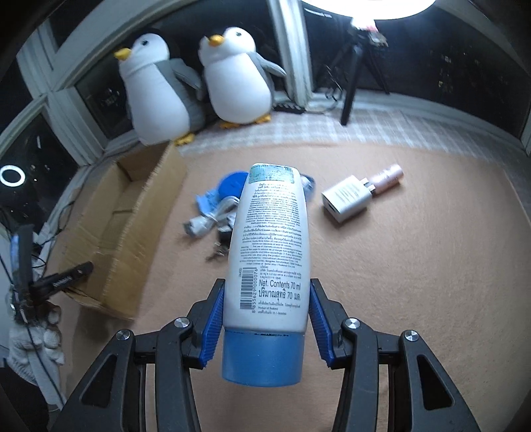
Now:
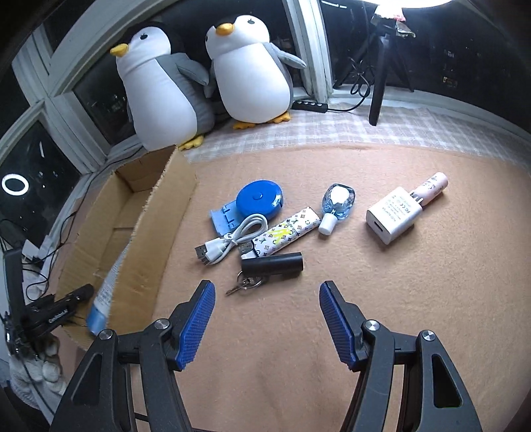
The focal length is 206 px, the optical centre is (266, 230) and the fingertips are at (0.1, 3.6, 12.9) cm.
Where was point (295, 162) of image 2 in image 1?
[269, 157]
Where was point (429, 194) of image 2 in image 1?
[382, 183]
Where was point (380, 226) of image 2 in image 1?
[332, 207]
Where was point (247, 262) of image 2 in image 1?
[223, 234]
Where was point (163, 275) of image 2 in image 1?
[156, 249]
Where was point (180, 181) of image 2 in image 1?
[173, 171]
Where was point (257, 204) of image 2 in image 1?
[234, 190]
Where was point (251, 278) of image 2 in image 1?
[226, 246]
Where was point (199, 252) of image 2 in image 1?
[186, 227]
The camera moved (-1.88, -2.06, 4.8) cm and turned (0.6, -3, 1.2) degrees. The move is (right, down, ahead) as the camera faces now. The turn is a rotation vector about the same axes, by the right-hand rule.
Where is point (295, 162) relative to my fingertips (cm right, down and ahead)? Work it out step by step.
Match in image 1: (269, 157)
Lens distortion: small
Corrected for the turn = (269, 157) rotated by (-0.6, 3, -1.2) degrees = (278, 159)
Disparity in x = 278 - 295 = -17 px
Pixels from centre = 278 - 266 = 12 px
Depth = (focal length * move right - pixels from centre * move ahead) / disparity = (206 * (-1.88) - 12 * 4.8) / (-17) = (-387.28 - 57.6) / (-17) = -444.88 / (-17) = 26.2 cm
Right of the camera ~ 3.9 cm
Down from the camera ~ -9.2 cm
From the fingertips = (right, down, depth) - fingertips = (3.9, -9.2, 26.2) - (0.1, 3.6, 12.9) = (3.8, -12.8, 13.3) cm
Between the fingers? no
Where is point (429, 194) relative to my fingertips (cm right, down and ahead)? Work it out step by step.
Match in image 1: (382, 183)
Lens distortion: too large to triangulate
Depth by eye ~ 16.3 cm
Right of the camera ~ 17.0 cm
Down from the camera ~ -3.8 cm
From the fingertips = (right, down, depth) - fingertips = (17.0, -3.8, 16.3) - (0.1, 3.6, 12.9) = (16.9, -7.4, 3.4) cm
Between the fingers? no
